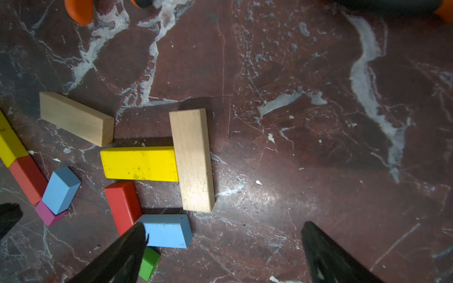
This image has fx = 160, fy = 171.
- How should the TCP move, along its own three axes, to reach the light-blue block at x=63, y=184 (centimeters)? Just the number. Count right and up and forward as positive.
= -20.1, -4.9, 9.0
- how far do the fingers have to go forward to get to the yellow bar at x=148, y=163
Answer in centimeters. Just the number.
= 6.7
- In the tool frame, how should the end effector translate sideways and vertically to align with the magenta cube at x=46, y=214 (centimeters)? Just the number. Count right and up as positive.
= -24.9, -10.1
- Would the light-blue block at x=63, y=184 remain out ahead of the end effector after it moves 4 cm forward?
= Yes
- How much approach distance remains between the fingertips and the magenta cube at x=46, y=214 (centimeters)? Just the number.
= 9.0
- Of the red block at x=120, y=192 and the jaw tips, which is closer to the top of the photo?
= The red block at x=120, y=192
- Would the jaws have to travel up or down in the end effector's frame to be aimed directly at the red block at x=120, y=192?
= down
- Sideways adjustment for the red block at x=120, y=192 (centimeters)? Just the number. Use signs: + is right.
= -11.4
